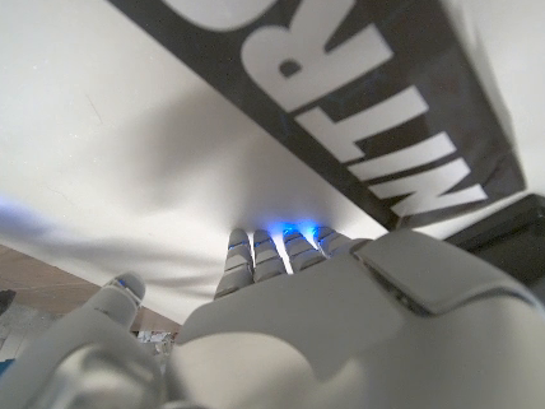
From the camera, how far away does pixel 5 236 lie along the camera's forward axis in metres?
0.31

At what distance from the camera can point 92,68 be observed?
12.3 centimetres

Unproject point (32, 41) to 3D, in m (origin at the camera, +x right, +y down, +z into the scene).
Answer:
(-0.101, -0.063, 0.116)

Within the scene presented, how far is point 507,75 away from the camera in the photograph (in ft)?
0.35

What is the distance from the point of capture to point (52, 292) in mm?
537

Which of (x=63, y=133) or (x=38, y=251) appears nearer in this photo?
(x=63, y=133)

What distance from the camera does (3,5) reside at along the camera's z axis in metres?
0.11

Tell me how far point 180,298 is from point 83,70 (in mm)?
345

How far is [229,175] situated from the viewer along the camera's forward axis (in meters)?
0.17

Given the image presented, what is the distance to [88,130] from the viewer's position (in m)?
0.15

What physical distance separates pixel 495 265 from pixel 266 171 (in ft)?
0.45

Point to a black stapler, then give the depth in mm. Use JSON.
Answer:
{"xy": [529, 232], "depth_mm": 152}

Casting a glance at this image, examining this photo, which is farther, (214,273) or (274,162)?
(214,273)

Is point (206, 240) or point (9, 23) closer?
point (9, 23)

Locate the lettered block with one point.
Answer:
(344, 112)

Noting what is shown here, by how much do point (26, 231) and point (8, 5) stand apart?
0.847ft

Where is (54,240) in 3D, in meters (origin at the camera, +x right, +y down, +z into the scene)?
(-0.236, 0.035, 0.297)

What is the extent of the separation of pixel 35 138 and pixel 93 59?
8.4 centimetres

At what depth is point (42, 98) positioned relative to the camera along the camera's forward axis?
0.14 m
